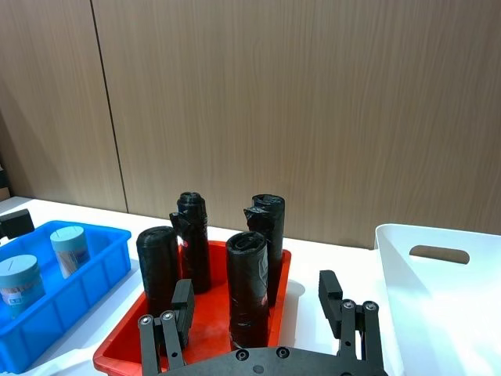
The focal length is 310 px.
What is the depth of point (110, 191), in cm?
75.7
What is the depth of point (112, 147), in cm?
70.8
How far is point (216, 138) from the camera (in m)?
0.621
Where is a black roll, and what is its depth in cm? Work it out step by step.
Location: (246, 247)
Edge pixels: (228, 290), (266, 289)
Apparent size = √((266 - 228)² + (290 - 289)²) = 38 px
True size ≈ 4.1 cm
Depth = focal length × true size / apparent size = 310 × 4.1 / 38 = 33.4 cm
